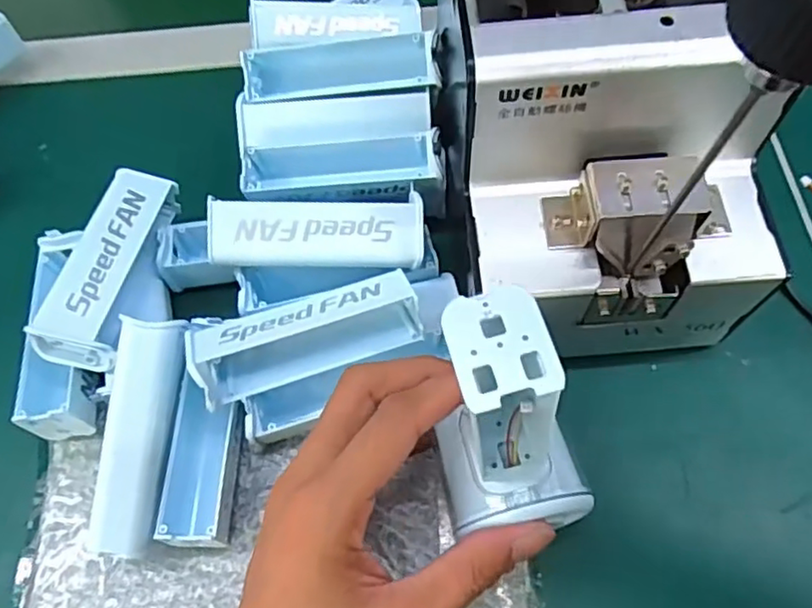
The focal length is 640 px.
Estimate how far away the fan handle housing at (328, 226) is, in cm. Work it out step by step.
Edges: (206, 230), (423, 230)
Real span ≈ 10.5 cm
Span in the image = 423 − 206 = 217 px
Distance = focal length × real span ÷ span in the image = 640 × 10.5 ÷ 217 = 31.0 cm
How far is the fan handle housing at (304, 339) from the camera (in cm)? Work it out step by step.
Edges: (188, 372), (416, 297)
Real span ≈ 10.8 cm
Span in the image = √((416 − 188)² + (372 − 297)²) = 240 px
Distance = focal length × real span ÷ span in the image = 640 × 10.8 ÷ 240 = 28.8 cm
